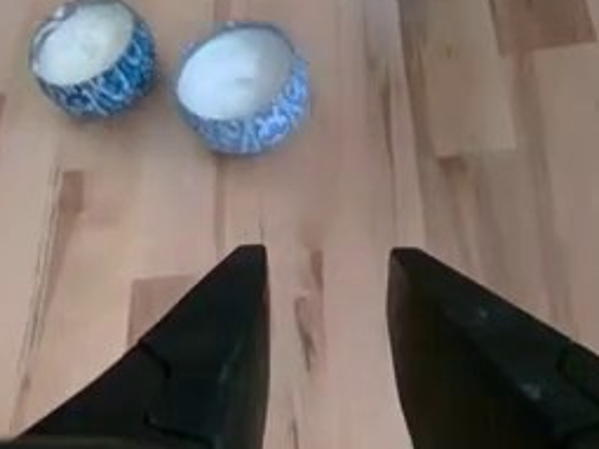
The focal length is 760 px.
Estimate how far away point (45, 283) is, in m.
0.359
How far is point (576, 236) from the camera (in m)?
0.305
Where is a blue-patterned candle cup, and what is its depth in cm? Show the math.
Position in the image: (240, 81)
Endpoints: (177, 89), (308, 89)
Size in the image = 308 − 177 = 131 px
Actual size ≈ 6.2 cm
Depth = focal length × actual size ÷ size in the image = 760 × 6.2 ÷ 131 = 36.0 cm
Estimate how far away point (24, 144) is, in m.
0.406
